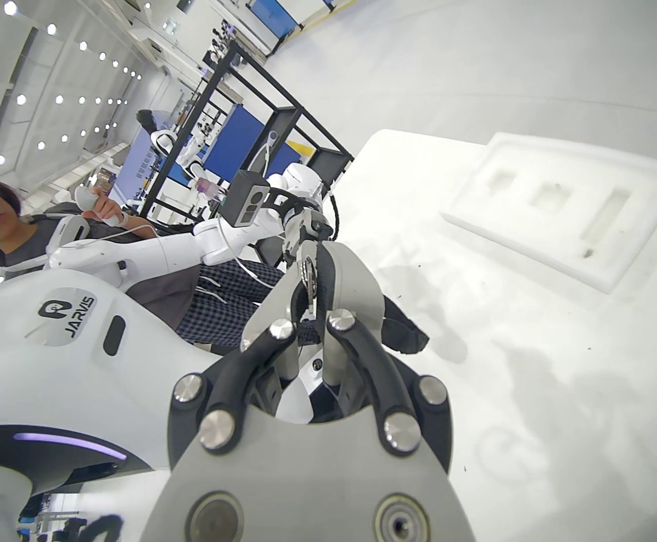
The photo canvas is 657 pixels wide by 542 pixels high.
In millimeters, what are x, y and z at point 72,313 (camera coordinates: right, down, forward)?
(-336, 74, 320)

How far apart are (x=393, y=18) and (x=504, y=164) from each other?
3113 millimetres

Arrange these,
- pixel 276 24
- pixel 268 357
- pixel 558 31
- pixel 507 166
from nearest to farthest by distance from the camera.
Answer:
1. pixel 268 357
2. pixel 507 166
3. pixel 558 31
4. pixel 276 24

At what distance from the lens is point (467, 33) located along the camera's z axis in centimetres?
157.5

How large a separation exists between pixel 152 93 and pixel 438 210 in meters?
7.40

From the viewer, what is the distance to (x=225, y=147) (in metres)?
2.15

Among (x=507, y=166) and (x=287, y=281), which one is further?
(x=507, y=166)

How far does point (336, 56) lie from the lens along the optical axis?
10.202 feet

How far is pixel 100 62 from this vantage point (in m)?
4.75

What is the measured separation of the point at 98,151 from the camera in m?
5.49

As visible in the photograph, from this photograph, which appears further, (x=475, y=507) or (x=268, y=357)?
(x=475, y=507)

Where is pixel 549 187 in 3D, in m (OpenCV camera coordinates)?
(0.401, -0.125, 0.389)

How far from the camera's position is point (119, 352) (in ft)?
1.10

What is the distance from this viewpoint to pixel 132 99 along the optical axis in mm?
5363

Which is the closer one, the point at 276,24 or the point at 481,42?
the point at 481,42

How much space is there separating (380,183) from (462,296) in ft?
1.38

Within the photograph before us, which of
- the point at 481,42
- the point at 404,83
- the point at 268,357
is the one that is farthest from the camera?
the point at 404,83

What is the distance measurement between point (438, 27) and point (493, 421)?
270.9cm

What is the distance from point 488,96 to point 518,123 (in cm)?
30.7

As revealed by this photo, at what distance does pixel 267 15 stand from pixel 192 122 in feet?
19.70

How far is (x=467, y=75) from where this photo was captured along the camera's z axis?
145.6cm

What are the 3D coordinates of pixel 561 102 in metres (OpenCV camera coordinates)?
(1.130, -0.721, 0.996)

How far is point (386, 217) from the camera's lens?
67.1cm
